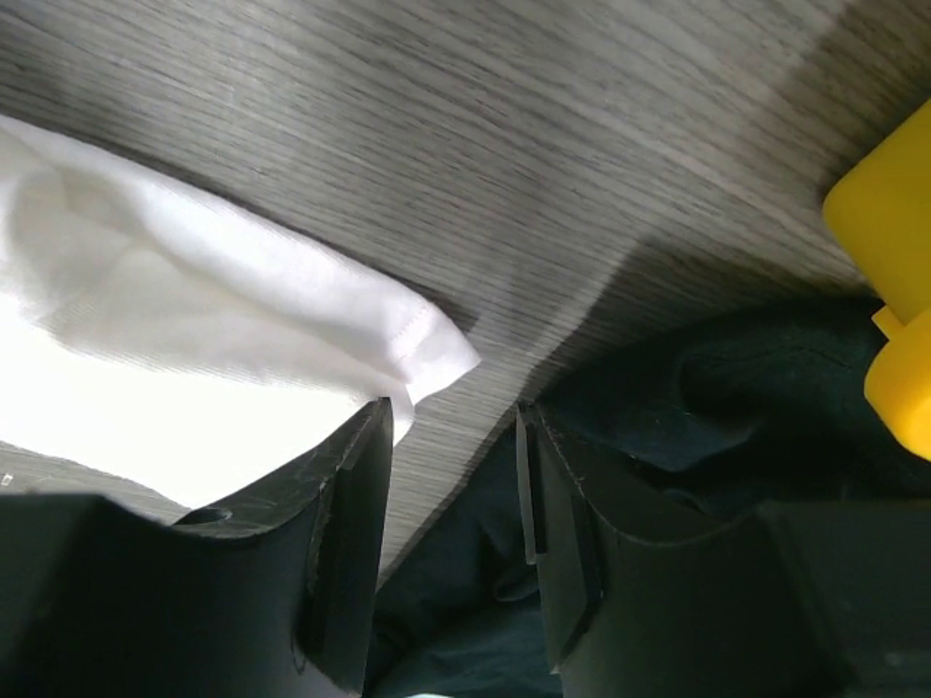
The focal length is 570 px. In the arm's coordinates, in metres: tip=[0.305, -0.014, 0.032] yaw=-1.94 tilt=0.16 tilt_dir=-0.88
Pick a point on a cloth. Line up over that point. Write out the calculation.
Cloth: at (189, 342)
Spot straight below the gripper: (454, 380)
Gap right in the picture ≈ -0.062 m
Gap up in the picture ≈ 0.025 m
Picture right, in the arm's axes = (cos(yaw), sin(yaw)) = (cos(-1.94), sin(-1.94)) = (-0.361, -0.933)
Picture up, in the arm's axes = (-sin(yaw), cos(yaw)) = (0.933, -0.361)
Move = gap right · picture right + gap up · picture up = -0.062 · (-0.361, -0.933) + 0.025 · (0.933, -0.361) = (0.046, 0.049) m
Goal = tip + move = (0.305, -0.014) + (0.046, 0.049) = (0.351, 0.035) m
Distance to move = √(0.046² + 0.049²) = 0.067 m
Lined up to begin with (within 0.02 m)? 0.067 ≥ 0.02, so no
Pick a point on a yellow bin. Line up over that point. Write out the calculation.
Yellow bin: at (877, 210)
Spot straight below the gripper: (454, 380)
Gap right in the picture ≈ 0.086 m
Gap up in the picture ≈ 0.058 m
Picture right, in the arm's axes = (cos(yaw), sin(yaw)) = (cos(-1.94), sin(-1.94)) = (-0.361, -0.933)
Picture up, in the arm's axes = (-sin(yaw), cos(yaw)) = (0.933, -0.361)
Move = gap right · picture right + gap up · picture up = 0.086 · (-0.361, -0.933) + 0.058 · (0.933, -0.361) = (0.023, -0.101) m
Goal = tip + move = (0.305, -0.014) + (0.023, -0.101) = (0.328, -0.115) m
Distance to move = √(0.023² + (-0.101)²) = 0.104 m
Lined up to begin with (within 0.02 m)? 0.104 ≥ 0.02, so no
